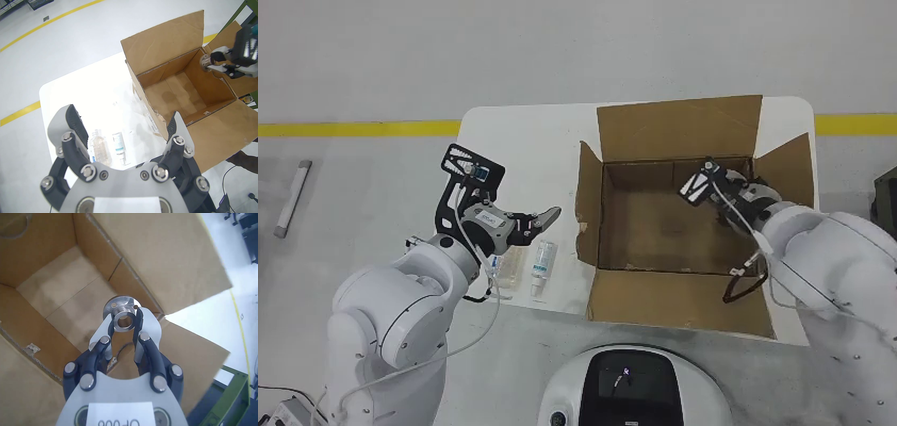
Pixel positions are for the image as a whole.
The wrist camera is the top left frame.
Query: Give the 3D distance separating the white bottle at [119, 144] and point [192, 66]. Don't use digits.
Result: four hundred ninety-five millimetres
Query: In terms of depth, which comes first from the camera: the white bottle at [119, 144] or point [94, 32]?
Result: the white bottle at [119, 144]
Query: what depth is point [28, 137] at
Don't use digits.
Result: one thousand one hundred thirty-nine millimetres
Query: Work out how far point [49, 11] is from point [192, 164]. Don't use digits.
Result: two thousand four hundred nineteen millimetres
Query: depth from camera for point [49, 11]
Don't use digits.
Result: one thousand three hundred seventy-one millimetres
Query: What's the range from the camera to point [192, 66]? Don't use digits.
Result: four hundred thirty-six millimetres
